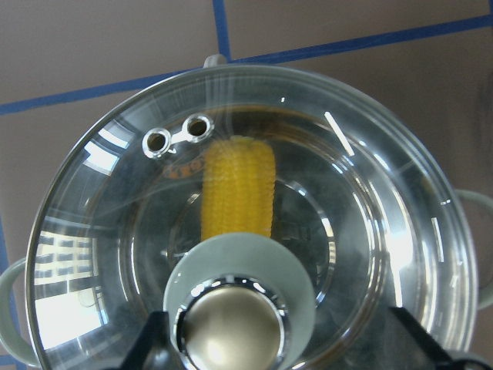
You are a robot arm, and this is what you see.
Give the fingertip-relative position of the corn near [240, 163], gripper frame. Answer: It needs 0.017 m to the left, 0.066 m up and 0.072 m forward.
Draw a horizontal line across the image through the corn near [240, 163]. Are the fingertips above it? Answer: No.
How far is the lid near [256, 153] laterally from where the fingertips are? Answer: Close to 0.007 m to the left.
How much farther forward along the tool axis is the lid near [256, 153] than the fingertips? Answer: 0.075 m from the fingertips.
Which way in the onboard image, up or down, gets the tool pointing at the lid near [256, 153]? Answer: Up, as the camera sees it.
